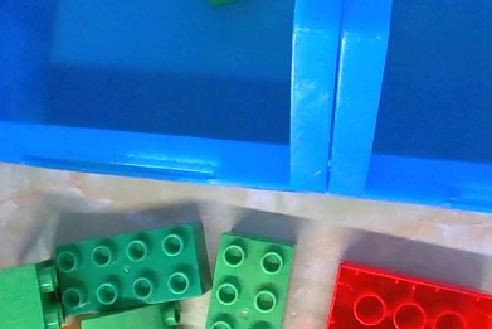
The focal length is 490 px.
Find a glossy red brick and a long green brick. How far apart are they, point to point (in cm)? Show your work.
Glossy red brick: pixel (396, 314), depth ≈ 19.8 cm
Long green brick: pixel (253, 266), depth ≈ 20.6 cm
Offset across the image ≈ 6.1 cm
Depth offset = 20.6 − 19.8 = 0.8 cm
Straight-line distance = √(offset across the image² + depth offset²) = √(6.1² + 0.8²) = 6.2 cm
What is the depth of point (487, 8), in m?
0.213
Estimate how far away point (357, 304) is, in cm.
20.1
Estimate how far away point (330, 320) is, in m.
0.197
